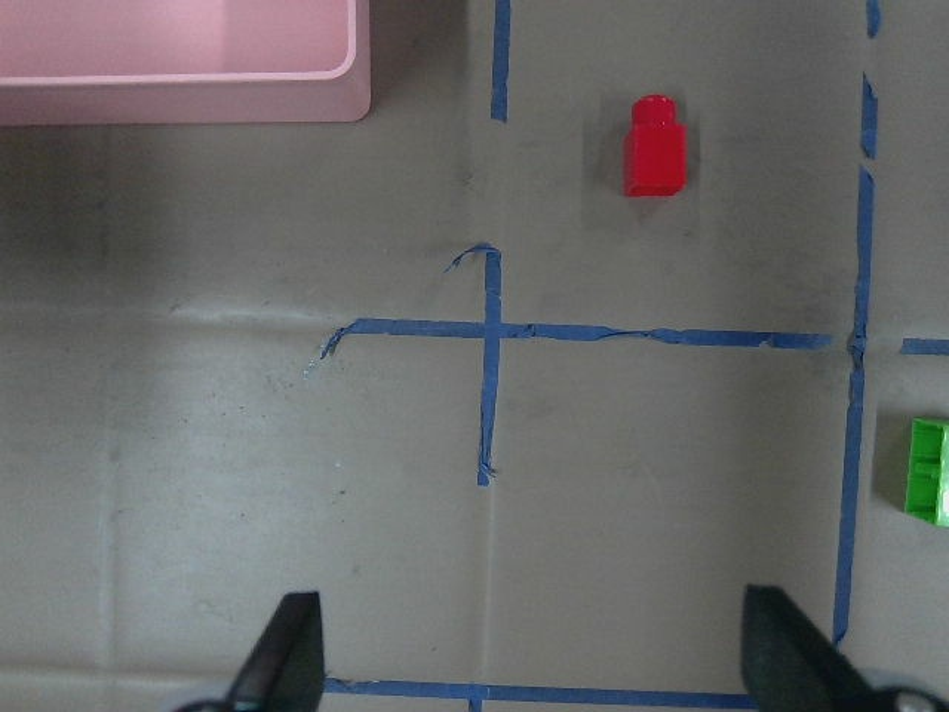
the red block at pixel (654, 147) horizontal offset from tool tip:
9.3 cm right
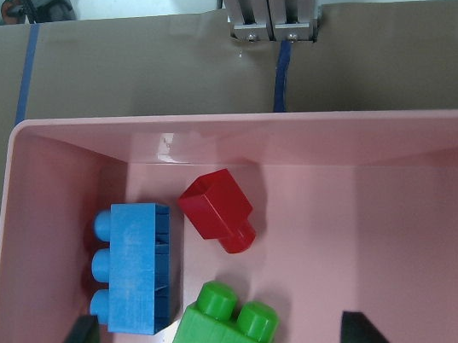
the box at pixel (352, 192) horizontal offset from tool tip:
10.8 cm right
